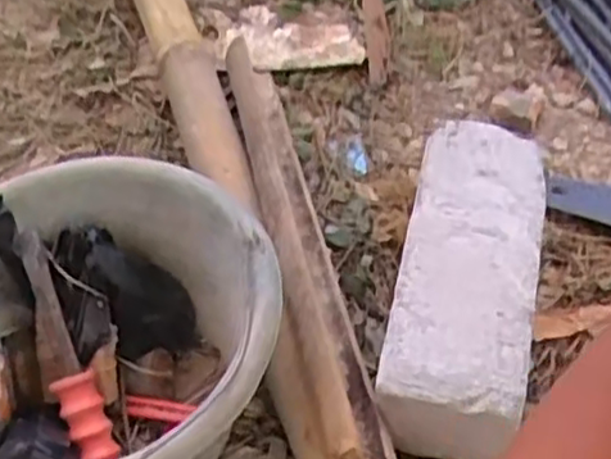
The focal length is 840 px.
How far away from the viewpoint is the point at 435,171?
2.235 feet

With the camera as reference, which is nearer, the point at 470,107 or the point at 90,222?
the point at 90,222

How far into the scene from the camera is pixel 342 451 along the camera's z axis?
52.2cm

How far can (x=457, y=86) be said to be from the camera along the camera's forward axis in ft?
2.912

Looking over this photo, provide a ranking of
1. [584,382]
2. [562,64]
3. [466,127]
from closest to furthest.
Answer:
[584,382], [466,127], [562,64]

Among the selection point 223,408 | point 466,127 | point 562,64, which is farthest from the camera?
point 562,64

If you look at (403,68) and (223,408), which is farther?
(403,68)

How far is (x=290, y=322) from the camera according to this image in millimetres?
620

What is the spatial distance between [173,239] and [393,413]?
209 mm

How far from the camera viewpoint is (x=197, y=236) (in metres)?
0.628

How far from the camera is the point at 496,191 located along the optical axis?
66.5 centimetres

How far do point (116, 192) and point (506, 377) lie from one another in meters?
0.303

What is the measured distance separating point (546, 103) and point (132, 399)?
516 mm

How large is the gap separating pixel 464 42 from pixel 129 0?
38.0 cm

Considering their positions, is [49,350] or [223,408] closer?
[223,408]

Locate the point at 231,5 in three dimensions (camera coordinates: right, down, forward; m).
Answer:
(-0.085, -0.259, 0.977)

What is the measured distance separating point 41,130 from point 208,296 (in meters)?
0.324

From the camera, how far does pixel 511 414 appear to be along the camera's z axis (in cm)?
55.5

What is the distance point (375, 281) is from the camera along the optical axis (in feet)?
2.402

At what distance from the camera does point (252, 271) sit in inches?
21.75

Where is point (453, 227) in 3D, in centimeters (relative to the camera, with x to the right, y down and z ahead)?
(11.4, -0.1, 64.7)

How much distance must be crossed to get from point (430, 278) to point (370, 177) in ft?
0.672

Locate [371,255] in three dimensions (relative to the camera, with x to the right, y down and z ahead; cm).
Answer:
(5.8, 2.3, 73.9)
